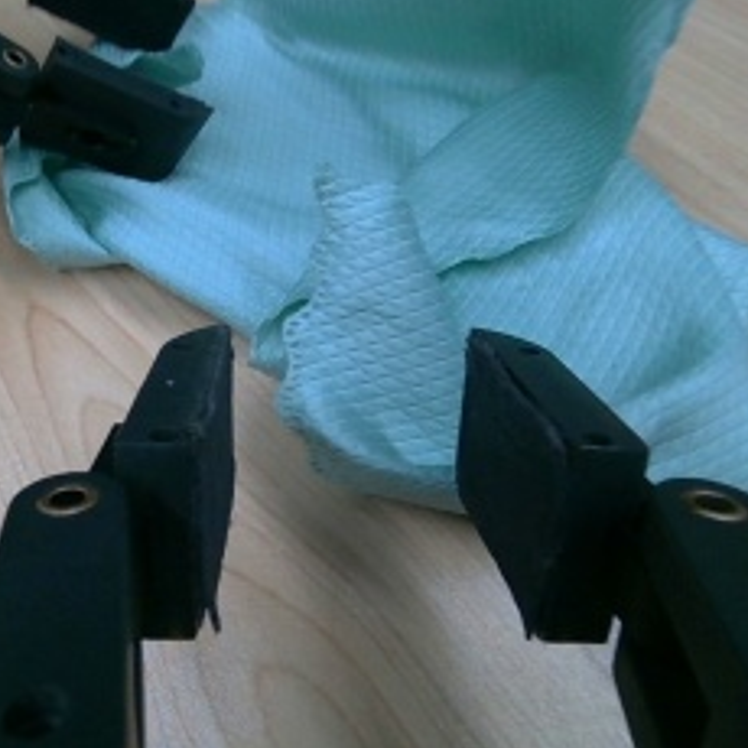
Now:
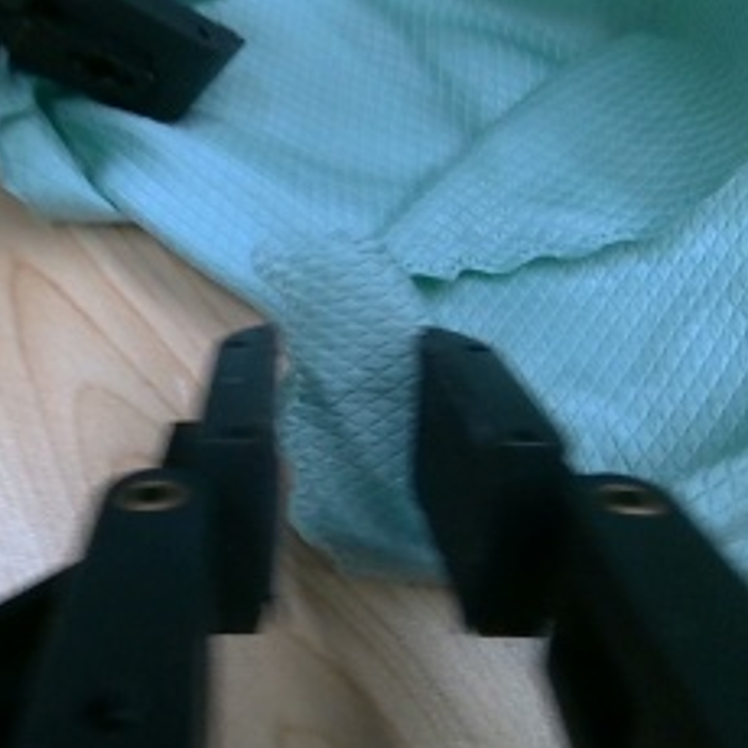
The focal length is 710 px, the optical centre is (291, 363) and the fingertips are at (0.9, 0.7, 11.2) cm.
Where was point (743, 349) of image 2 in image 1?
[638, 322]
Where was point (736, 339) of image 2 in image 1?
[633, 315]
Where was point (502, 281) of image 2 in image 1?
[436, 285]
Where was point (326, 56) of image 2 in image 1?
[285, 118]
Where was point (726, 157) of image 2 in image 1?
[607, 160]
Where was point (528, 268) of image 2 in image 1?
[456, 271]
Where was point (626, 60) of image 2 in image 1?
[534, 96]
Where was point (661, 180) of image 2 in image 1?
[562, 187]
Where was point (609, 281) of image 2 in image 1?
[528, 277]
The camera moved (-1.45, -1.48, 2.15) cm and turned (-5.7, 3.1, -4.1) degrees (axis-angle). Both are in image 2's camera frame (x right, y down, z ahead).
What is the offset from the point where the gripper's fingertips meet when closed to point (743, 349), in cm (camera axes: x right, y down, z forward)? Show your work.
Match in image 1: (638, 322)
Lens distortion: small
Corrected for the turn = (638, 322) rotated by (5.7, -3.1, 4.1) degrees = (599, 276)
Shift in x = 599 - 743 = -144 px
Pixels from centre = 599 - 291 = 308 px
Depth = (focal length * move right - pixels from centre * move ahead) / shift = (710 * (-1.45) - 308 * 2.15) / (-144) = (-1029.5 - 662.2) / (-144) = -1691.7 / (-144) = 11.7 cm
Right of the camera = (x - centre x) * depth / focal length = (743 - 291) * 11.7 / 710 = 7.4 cm
Down from the camera = (y - centre y) * depth / focal length = (349 - 363) * 11.7 / 710 = -0.2 cm
From the fingertips = (right, down, depth) - fingertips = (7.4, -0.2, 11.7) - (0.9, 0.7, 11.2) = (6.5, -0.9, 0.5) cm
Is that point where the fingertips would close? no
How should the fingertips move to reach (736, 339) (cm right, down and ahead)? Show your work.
Match in image 1: (633, 315)
Lens distortion: small
Corrected for the turn = (633, 315) rotated by (5.7, -3.1, 4.1) degrees = (595, 268)
Shift in x = 595 - 736 = -141 px
Pixels from centre = 595 - 291 = 304 px
Depth = (focal length * move right - pixels from centre * move ahead) / shift = (710 * (-1.45) - 304 * 2.15) / (-141) = (-1029.5 - 653.6) / (-141) = -1683.1 / (-141) = 11.9 cm
Right of the camera = (x - centre x) * depth / focal length = (736 - 291) * 11.9 / 710 = 7.5 cm
Down from the camera = (y - centre y) * depth / focal length = (339 - 363) * 11.9 / 710 = -0.4 cm
From the fingertips = (right, down, depth) - fingertips = (7.5, -0.4, 11.9) - (0.9, 0.7, 11.2) = (6.6, -1.1, 0.7) cm
Is that point where the fingertips would close? no
